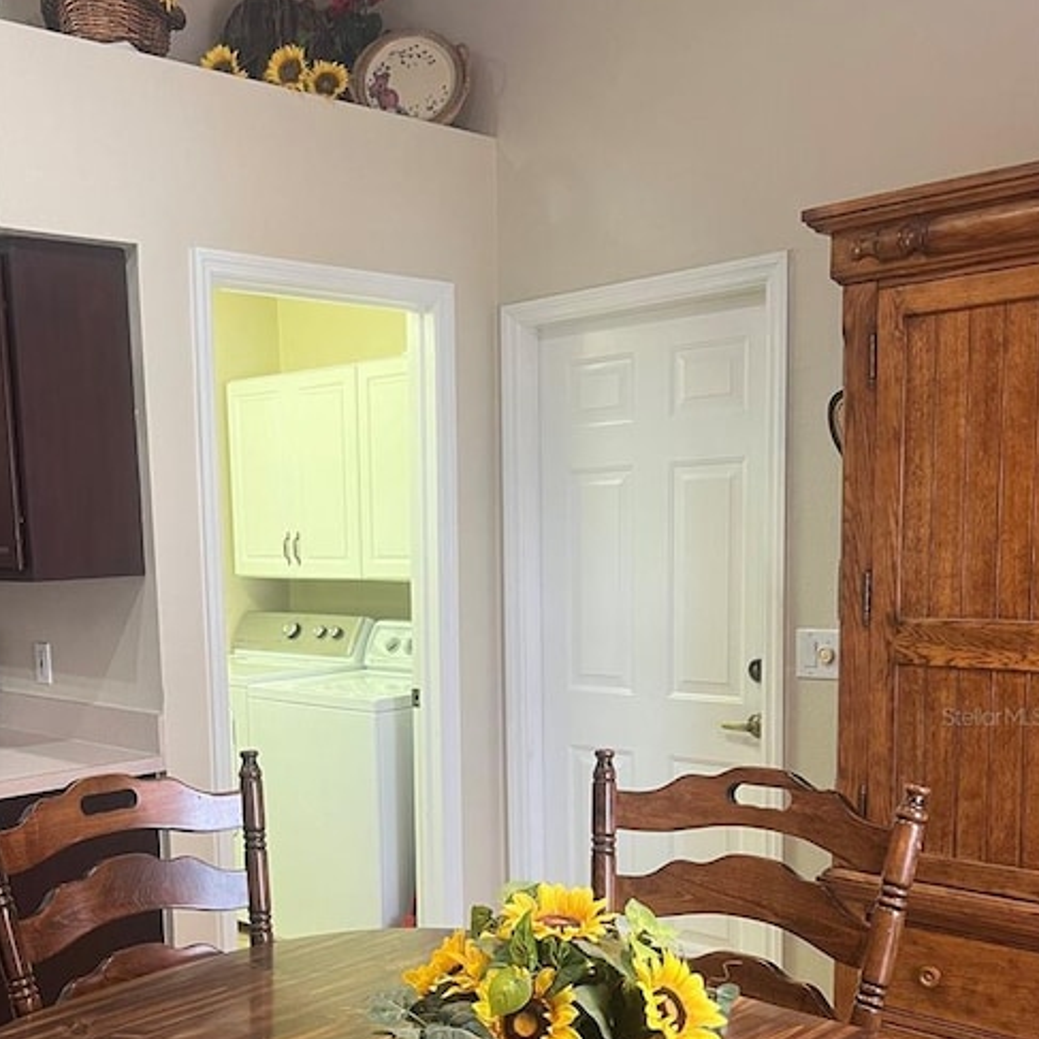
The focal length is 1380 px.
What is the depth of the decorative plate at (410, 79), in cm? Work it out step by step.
Edges: (351, 79), (470, 79)
Actual size ≈ 32.0 cm
Size in the image = 470 - 351 = 119 px
Depth = focal length × actual size / size in the image = 1380 × 32.0 / 119 = 371.1 cm
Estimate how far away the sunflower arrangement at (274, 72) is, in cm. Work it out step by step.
Edges: (203, 54), (350, 90)
Actual size ≈ 38.4 cm
Size in the image = √((350 - 203)² + (90 - 54)²) = 151 px
Depth = focal length × actual size / size in the image = 1380 × 38.4 / 151 = 350.9 cm
